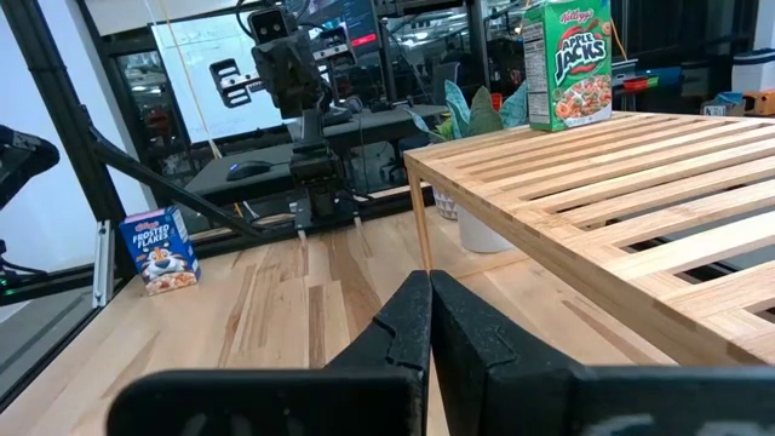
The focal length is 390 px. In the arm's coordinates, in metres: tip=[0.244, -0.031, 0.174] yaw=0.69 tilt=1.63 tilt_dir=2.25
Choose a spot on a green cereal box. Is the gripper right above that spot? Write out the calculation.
Green cereal box: pixel (566, 28)
Where the gripper would land: below the picture
Offset right in the picture ≈ 0.172 m
Offset up in the picture ≈ 0.320 m
Picture right, in the arm's axes = (cos(yaw), sin(yaw)) = (cos(0.69), sin(0.69)) = (0.771, 0.637)
Picture up, in the arm's axes = (-sin(yaw), cos(yaw)) = (-0.637, 0.771)
Move = offset right · picture right + offset up · picture up = 0.172 · (0.771, 0.637) + 0.320 · (-0.637, 0.771) = (-0.071, 0.356) m
Goal = tip + move = (0.244, -0.031) + (-0.071, 0.356) = (0.173, 0.325) m
Length of the move = √((-0.071)² + 0.356²) = 0.363 m
Lined up (within 0.02 m)? 0.363 ≥ 0.02, so no
